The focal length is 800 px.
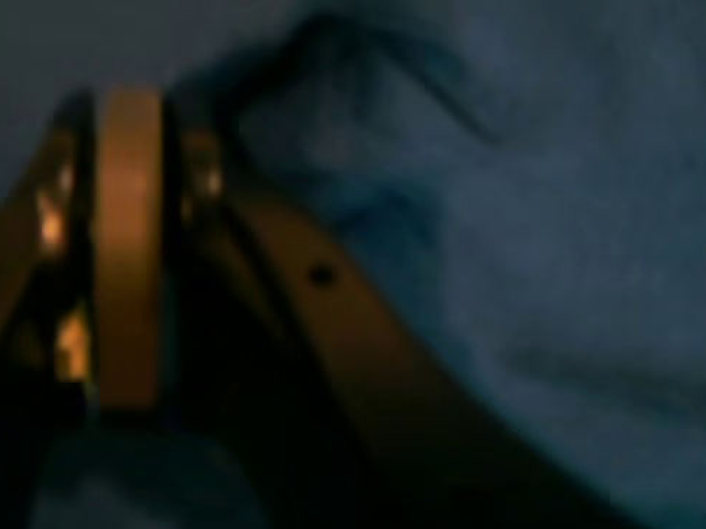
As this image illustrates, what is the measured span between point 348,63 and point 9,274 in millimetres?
115

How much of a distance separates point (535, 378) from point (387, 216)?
45mm

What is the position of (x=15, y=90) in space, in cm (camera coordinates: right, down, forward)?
(-8.6, -4.5, 19.0)

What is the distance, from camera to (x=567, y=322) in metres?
0.18

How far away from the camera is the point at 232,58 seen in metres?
0.18

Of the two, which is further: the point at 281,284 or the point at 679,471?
the point at 679,471

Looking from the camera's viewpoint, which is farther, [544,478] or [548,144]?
[548,144]

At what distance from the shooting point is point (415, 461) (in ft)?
0.21

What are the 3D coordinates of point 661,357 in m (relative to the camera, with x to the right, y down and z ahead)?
(0.058, 0.018, 0.179)

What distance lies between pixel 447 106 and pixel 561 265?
4.0cm

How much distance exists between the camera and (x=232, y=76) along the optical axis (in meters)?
0.18

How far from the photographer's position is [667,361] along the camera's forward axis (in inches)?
7.05

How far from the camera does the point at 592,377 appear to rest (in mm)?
182

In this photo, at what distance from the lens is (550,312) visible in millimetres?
181

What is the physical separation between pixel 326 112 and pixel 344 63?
0.037 ft

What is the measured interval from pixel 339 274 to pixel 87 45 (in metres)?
0.13

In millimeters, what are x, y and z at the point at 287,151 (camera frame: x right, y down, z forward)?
(-15, -26, 181)

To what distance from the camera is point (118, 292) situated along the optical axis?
0.294 feet

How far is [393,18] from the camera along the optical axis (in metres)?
0.17

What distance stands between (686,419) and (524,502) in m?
0.13
